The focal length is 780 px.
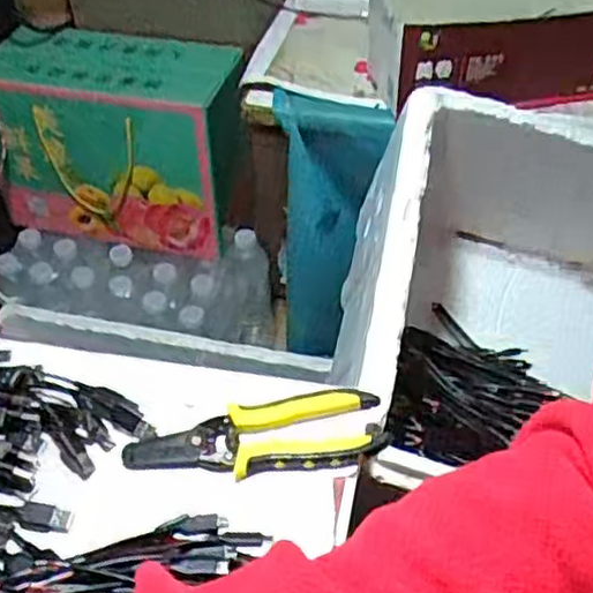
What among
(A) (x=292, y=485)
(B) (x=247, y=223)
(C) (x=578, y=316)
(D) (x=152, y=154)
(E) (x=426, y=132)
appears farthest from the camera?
(B) (x=247, y=223)

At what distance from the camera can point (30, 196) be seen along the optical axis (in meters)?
1.072

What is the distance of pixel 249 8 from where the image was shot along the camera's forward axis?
3.167 ft

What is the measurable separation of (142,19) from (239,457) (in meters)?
0.738

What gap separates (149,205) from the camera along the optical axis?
40.37 inches

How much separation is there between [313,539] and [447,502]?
186mm

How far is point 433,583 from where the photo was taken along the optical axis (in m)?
0.280

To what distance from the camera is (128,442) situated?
0.513 m

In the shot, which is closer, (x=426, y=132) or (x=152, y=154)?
(x=426, y=132)

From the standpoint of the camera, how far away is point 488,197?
0.763m

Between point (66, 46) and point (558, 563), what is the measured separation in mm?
890

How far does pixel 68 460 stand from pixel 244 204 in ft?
2.035

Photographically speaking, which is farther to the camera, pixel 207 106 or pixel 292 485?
pixel 207 106

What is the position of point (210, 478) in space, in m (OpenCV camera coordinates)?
(-0.055, 0.116, 0.494)

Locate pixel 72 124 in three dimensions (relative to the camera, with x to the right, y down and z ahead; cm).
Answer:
(-27.5, -21.1, 96.9)

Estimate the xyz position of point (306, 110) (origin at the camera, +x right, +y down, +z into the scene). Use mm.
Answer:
(10, -183, 776)

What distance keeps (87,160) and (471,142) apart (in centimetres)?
53.6

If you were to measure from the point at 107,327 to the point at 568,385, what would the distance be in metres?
0.563

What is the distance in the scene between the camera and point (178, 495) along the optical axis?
48.8 centimetres

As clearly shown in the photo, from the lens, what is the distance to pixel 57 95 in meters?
0.937

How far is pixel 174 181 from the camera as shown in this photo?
3.247 ft

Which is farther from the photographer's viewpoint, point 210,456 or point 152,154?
point 152,154

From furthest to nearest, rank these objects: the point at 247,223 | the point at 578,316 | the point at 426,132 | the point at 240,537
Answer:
the point at 247,223 > the point at 578,316 > the point at 426,132 > the point at 240,537
